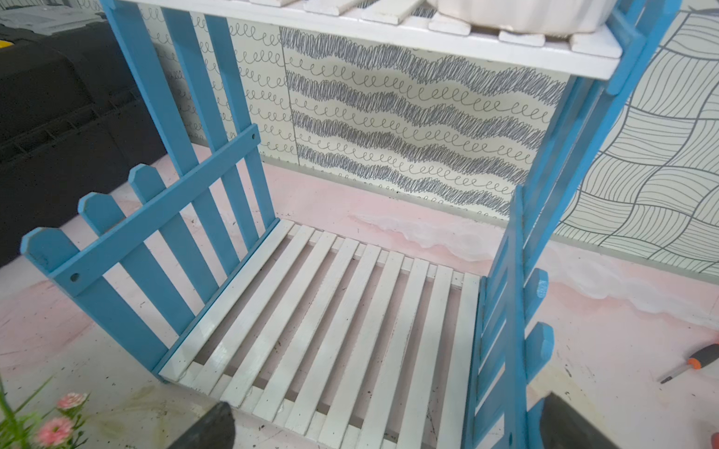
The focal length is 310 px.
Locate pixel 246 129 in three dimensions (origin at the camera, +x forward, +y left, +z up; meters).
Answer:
(0.335, 0.115, 0.090)

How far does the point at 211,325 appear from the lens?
12.63 inches

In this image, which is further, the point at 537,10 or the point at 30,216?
the point at 30,216

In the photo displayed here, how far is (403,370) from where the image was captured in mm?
297

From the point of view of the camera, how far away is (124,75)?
470 mm

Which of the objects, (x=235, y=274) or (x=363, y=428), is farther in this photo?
(x=235, y=274)

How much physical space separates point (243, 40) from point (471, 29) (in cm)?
43.6

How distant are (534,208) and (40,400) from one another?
1.471ft

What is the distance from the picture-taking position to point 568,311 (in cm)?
35.5

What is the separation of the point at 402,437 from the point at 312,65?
0.439 m

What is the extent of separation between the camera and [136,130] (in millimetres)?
503

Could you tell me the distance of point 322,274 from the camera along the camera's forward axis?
14.73 inches

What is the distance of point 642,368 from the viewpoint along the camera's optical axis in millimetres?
305

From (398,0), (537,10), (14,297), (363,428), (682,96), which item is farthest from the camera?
(14,297)

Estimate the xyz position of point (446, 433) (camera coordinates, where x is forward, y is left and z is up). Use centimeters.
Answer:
(25.2, -7.4, -16.5)

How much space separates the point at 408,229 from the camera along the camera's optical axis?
44.9 cm

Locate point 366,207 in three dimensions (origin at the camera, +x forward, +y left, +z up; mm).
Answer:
(480, -13, 23)

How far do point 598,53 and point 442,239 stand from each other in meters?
0.322

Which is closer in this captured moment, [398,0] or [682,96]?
[398,0]

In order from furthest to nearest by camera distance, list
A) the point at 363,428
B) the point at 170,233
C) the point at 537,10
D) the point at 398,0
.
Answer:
the point at 170,233 > the point at 363,428 > the point at 398,0 > the point at 537,10

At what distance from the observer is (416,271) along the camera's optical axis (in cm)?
37.0

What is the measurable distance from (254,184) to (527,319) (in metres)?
0.307

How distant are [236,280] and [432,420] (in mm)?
244
